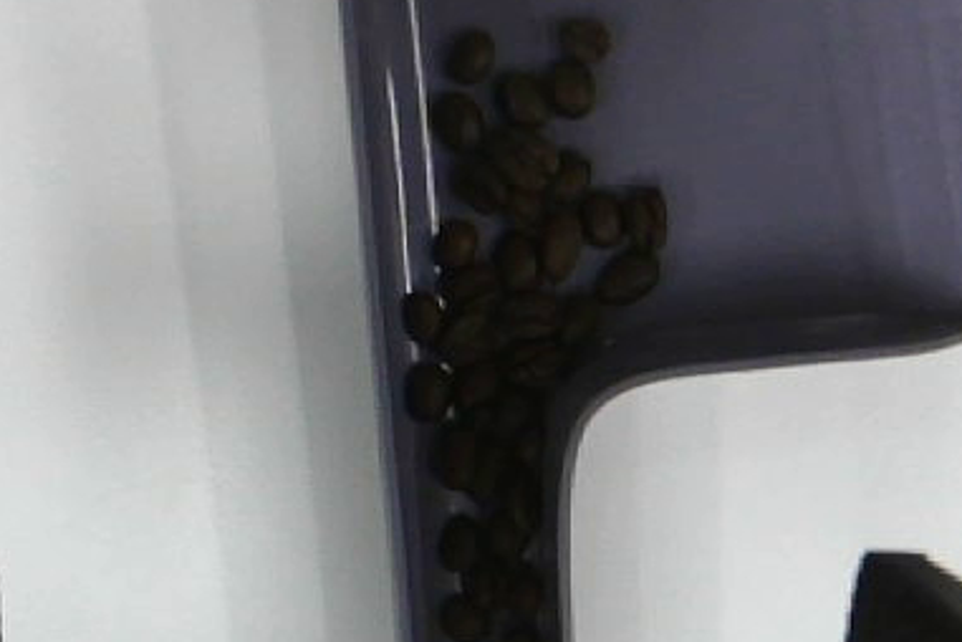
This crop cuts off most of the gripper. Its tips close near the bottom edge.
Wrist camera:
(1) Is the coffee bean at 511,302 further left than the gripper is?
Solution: no
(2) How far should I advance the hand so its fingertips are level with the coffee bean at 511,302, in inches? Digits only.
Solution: 5
